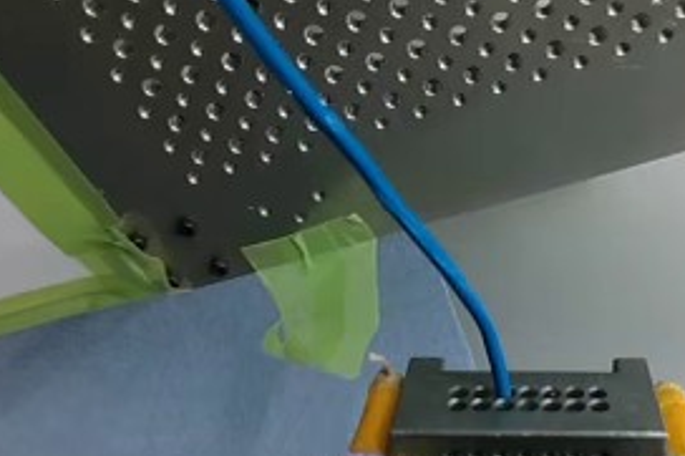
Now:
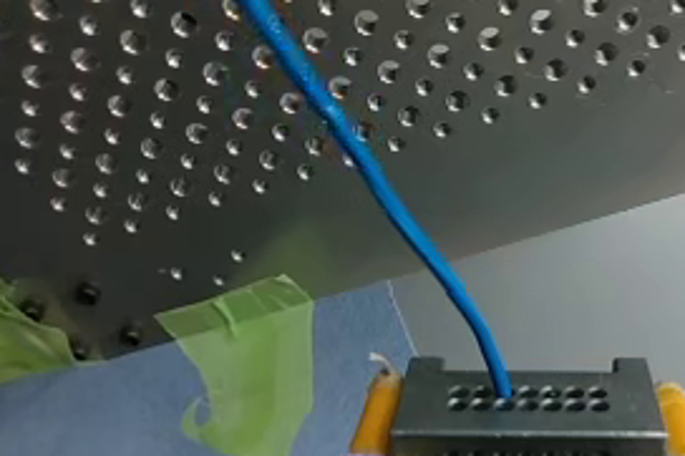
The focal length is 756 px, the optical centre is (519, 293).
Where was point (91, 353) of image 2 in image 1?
[183, 282]
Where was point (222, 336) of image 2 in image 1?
[298, 268]
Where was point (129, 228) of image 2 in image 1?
[227, 169]
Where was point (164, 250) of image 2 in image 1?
[255, 190]
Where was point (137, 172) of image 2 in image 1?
[239, 120]
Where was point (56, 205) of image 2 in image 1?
[168, 147]
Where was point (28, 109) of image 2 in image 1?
[154, 63]
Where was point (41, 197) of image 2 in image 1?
[155, 140]
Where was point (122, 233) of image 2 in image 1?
[220, 173]
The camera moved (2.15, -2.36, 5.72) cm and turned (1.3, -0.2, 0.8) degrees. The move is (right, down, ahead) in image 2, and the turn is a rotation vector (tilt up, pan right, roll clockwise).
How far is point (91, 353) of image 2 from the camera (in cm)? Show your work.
Same point in image 1: (183, 282)
Lens distortion: small
Without the rotation = (183, 282) rotated by (-1.3, 0.2, -0.8) degrees = (186, 304)
Parallax in x = 186 - 91 = 95 px
Pixels from centre = 186 - 519 = -333 px
Depth = (focal length × move right - pixels from centre × move ahead) / parallax = (756 × 2.15 - (-333) × 5.72) / 95 = (1625.4 - (-1904.76)) / 95 = 3530.16 / 95 = 37.2 cm
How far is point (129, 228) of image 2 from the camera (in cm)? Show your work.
Same point in image 1: (227, 169)
Lens distortion: small
Without the rotation = (227, 169) rotated by (-1.3, 0.2, -0.8) degrees = (229, 191)
Parallax in x = 229 - 129 = 100 px
Pixels from centre = 229 - 519 = -290 px
Depth = (focal length × move right - pixels from centre × move ahead) / parallax = (756 × 2.15 - (-290) × 5.72) / 100 = (1625.4 - (-1658.8)) / 100 = 3284.2 / 100 = 32.8 cm
